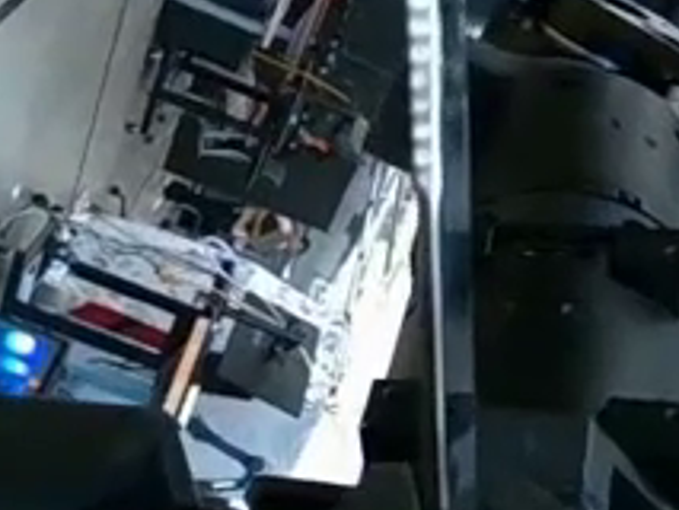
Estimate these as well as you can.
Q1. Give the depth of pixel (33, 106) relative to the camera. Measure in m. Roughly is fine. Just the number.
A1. 4.0

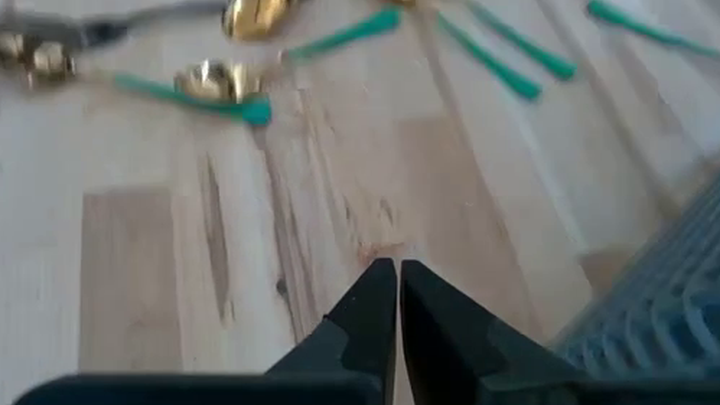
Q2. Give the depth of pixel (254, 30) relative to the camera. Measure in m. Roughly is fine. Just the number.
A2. 0.3

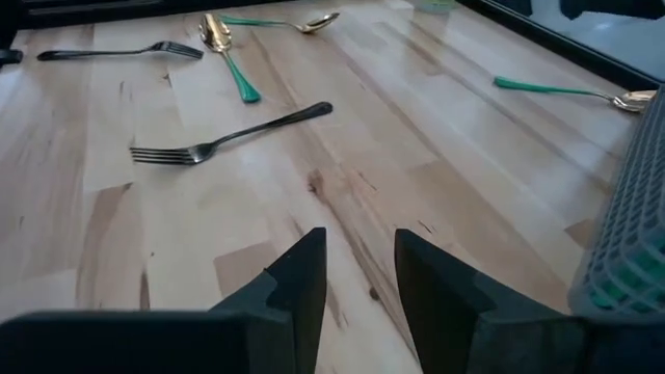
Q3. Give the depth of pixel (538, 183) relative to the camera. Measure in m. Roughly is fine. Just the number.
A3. 0.3

